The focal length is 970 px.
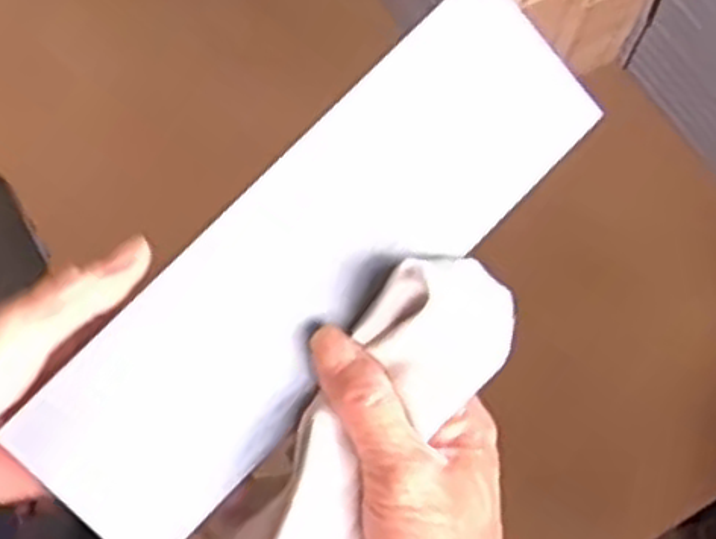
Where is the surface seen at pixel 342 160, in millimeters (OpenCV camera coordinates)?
(-7, -43, 388)

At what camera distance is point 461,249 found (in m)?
0.406

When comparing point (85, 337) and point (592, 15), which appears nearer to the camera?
point (85, 337)

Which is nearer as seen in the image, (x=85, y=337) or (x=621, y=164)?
(x=85, y=337)

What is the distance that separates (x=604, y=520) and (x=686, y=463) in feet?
0.251

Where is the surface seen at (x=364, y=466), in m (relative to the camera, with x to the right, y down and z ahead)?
(0.003, 0.077, 0.374)

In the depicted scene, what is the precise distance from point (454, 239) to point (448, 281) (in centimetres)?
3.0

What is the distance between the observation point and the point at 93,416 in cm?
37.0

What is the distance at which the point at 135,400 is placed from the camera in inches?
14.75

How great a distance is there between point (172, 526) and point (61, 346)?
83mm

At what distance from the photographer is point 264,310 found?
1.252ft

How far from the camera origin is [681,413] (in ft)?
2.506

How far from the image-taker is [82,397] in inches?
14.49

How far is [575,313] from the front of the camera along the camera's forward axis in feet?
2.601

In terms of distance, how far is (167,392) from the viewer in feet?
1.237

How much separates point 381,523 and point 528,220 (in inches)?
18.57

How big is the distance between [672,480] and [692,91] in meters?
0.364

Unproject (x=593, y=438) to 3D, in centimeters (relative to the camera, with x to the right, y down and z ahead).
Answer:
(18.8, 13.6, 78.2)

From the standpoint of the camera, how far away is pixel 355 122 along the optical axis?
39.1 cm

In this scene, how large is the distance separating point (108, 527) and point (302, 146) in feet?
0.551

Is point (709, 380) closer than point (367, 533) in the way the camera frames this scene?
No
